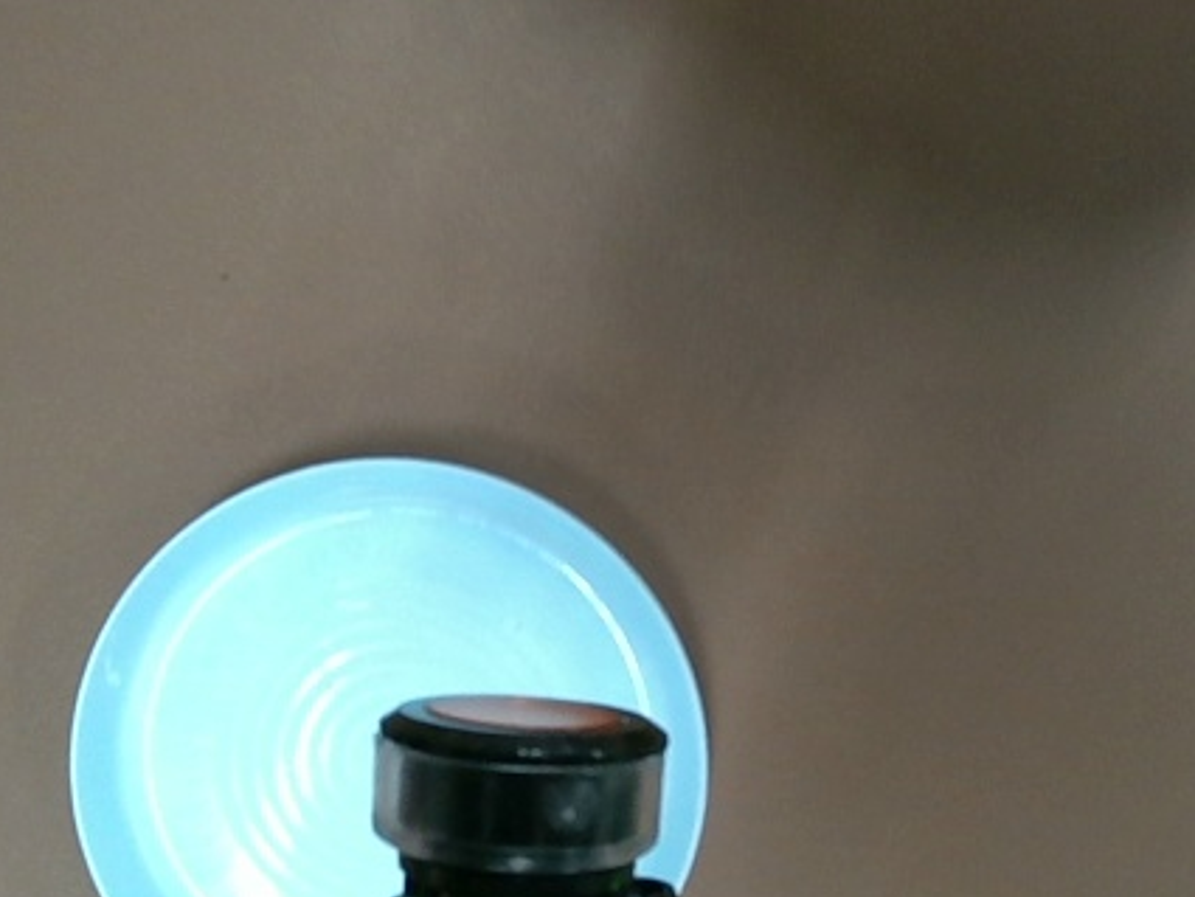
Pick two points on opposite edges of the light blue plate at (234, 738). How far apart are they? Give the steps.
True span ~ 18.4 cm
Edges: (76, 821), (668, 614)
Apparent span = sqrt((668 - 76)**2 + (821 - 614)**2) = 627 px
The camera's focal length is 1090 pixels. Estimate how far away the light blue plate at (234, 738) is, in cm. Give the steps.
Distance = focal length * true span / apparent span = 1090 * 18.4 / 627 = 32.0 cm
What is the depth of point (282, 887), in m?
0.332
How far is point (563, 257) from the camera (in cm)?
32.3
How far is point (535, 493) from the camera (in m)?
0.316
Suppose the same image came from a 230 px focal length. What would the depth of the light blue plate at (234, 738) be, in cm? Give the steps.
Distance = focal length * true span / apparent span = 230 * 18.4 / 627 = 6.7 cm
